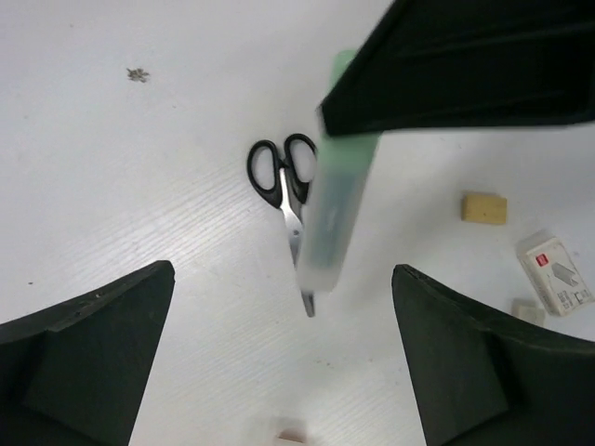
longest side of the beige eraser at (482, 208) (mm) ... 35
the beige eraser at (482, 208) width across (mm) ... 24
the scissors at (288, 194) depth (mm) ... 315
